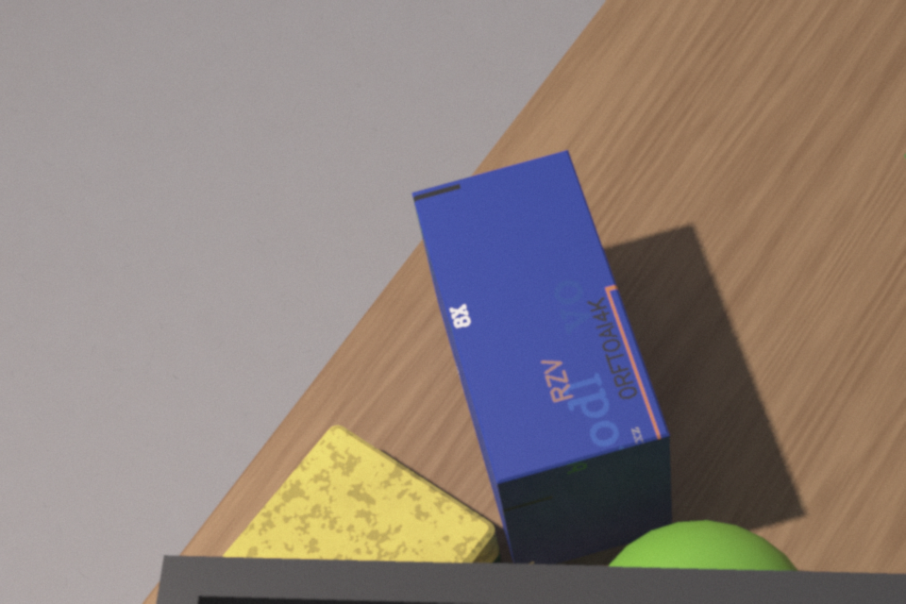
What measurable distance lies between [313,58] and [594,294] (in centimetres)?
134.5

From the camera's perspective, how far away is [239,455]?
66.77 inches

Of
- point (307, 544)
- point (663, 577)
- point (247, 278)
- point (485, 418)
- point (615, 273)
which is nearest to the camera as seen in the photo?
point (663, 577)

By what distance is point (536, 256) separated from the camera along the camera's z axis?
2.075 feet

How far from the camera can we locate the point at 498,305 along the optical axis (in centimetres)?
62.4

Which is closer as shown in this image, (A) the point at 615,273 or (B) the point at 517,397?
(B) the point at 517,397

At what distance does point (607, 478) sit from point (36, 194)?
1.369 m

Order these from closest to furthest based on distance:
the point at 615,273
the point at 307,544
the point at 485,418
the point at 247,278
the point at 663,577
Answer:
the point at 663,577, the point at 485,418, the point at 307,544, the point at 615,273, the point at 247,278

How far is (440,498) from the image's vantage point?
64.5 centimetres

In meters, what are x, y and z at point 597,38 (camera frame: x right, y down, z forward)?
(0.062, -0.112, 0.778)

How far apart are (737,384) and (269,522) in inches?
7.18

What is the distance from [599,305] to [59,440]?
119.1 centimetres

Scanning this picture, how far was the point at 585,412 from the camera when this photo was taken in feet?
1.966

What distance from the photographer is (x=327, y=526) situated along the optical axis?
0.644 meters

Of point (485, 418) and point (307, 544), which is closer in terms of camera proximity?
point (485, 418)

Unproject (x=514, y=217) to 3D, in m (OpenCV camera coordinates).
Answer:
(0.022, -0.030, 0.642)

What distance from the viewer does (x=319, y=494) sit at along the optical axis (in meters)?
0.651

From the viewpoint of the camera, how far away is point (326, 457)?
658mm

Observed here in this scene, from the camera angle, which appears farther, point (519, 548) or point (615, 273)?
point (615, 273)

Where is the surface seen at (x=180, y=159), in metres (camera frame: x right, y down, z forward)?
(-0.280, -0.146, 1.880)

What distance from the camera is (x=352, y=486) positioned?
651 mm

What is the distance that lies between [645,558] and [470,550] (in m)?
0.074

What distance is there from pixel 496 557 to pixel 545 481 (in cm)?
6.7
